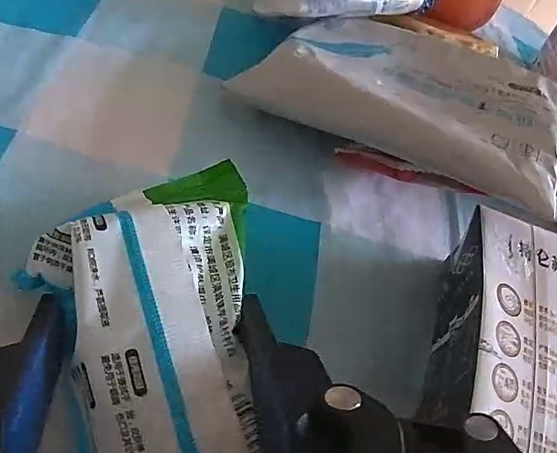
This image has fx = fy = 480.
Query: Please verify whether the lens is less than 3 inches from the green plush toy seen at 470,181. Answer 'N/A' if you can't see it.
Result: N/A
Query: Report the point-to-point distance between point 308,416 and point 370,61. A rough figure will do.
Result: 5 inches
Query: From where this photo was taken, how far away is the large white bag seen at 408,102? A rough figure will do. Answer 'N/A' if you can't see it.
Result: 6 inches
